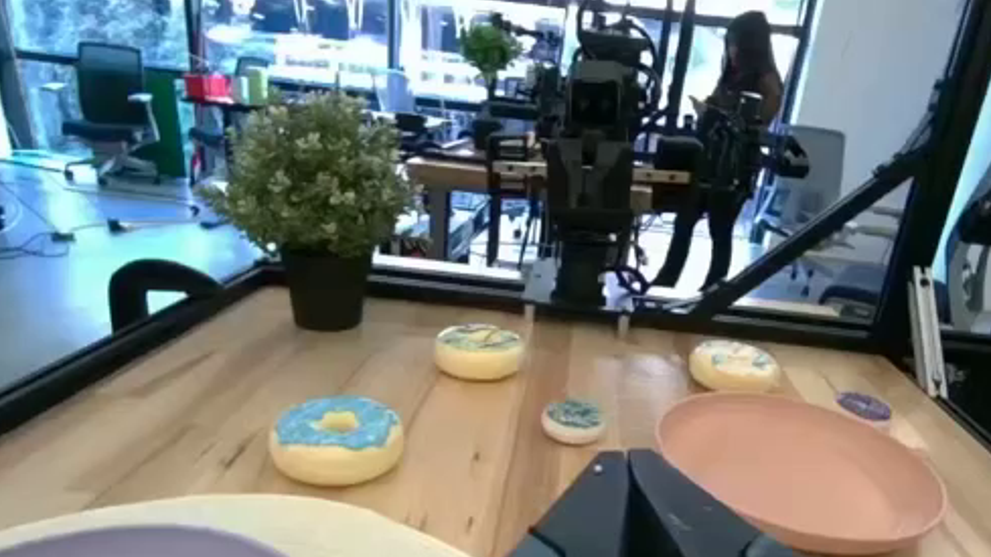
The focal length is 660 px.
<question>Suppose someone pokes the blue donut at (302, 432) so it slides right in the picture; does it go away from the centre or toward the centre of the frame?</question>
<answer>toward the centre</answer>
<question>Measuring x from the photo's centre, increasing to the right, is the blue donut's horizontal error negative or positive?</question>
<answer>negative</answer>
